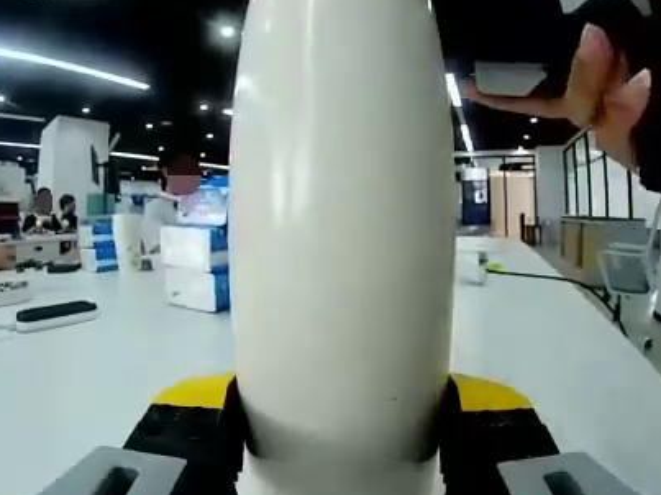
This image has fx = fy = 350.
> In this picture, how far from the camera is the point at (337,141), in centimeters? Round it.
7
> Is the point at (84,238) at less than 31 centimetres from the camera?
no
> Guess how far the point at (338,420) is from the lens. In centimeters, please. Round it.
7
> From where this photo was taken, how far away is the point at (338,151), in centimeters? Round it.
7
